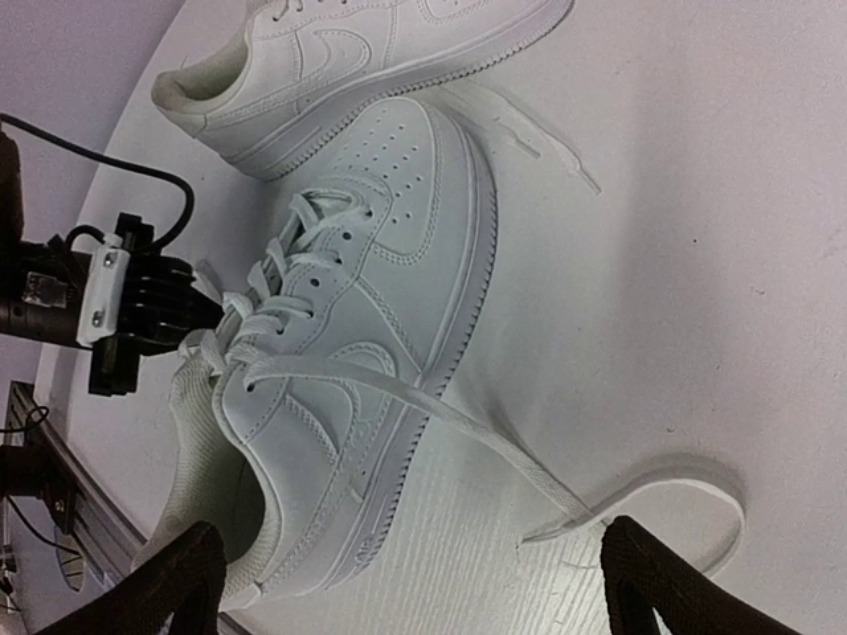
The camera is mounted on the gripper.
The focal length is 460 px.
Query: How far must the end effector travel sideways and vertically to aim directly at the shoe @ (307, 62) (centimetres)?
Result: left by 6.5 cm and up by 11.8 cm
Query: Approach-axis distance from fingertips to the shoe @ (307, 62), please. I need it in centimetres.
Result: 21.9 cm
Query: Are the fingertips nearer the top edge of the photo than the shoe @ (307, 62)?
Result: no
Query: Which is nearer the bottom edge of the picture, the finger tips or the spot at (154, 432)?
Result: the finger tips
